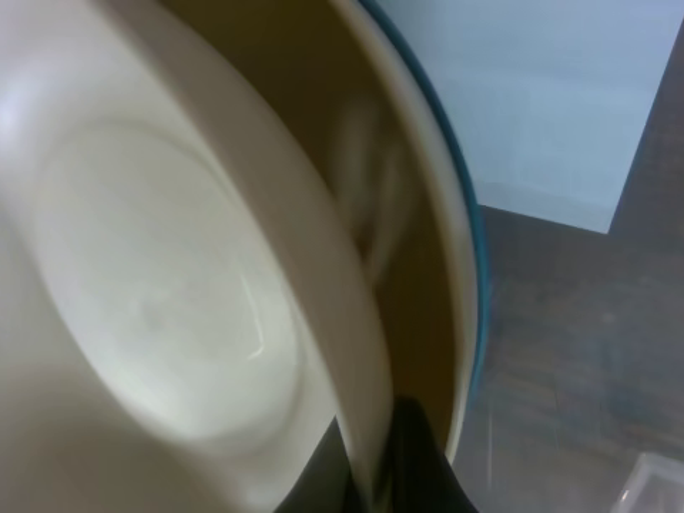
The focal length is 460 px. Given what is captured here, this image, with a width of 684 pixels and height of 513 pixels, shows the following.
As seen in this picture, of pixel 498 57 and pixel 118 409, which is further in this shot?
pixel 118 409

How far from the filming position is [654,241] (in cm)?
13.9

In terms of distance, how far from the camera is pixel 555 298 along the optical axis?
0.158 meters

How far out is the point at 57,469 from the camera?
16.1 centimetres

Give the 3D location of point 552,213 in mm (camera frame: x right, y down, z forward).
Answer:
(70, -14, 149)

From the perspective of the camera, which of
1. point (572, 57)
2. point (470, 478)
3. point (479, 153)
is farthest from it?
point (470, 478)

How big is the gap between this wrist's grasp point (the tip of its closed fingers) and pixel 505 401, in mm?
106

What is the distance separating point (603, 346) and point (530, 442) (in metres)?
0.052

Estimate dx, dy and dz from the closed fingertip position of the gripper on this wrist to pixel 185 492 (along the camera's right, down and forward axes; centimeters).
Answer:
(-5.8, 4.5, 6.4)

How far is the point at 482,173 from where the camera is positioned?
154 millimetres

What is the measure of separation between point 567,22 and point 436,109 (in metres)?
0.045

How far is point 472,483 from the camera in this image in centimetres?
20.0

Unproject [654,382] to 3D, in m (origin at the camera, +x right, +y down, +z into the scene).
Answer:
(0.108, 0.044, 0.153)

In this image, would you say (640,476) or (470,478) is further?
(470,478)

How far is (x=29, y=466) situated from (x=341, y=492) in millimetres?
147

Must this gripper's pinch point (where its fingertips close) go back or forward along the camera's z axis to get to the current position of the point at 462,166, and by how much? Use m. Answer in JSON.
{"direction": "forward", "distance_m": 0.058}

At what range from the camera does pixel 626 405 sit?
6.28 inches

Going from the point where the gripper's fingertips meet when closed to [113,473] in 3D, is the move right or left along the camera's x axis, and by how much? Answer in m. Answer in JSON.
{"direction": "left", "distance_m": 0.083}

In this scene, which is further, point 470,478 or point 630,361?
point 470,478

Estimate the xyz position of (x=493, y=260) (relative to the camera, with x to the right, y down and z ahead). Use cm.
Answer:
(5.5, 0.1, 16.3)

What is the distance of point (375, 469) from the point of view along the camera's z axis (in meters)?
0.070

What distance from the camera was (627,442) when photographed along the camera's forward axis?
0.537ft

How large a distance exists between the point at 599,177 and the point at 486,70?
4.9cm

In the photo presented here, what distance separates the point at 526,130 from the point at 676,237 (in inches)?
2.22

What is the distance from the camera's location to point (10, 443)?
159 mm

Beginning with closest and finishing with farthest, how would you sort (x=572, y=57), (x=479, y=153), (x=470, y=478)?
(x=572, y=57), (x=479, y=153), (x=470, y=478)
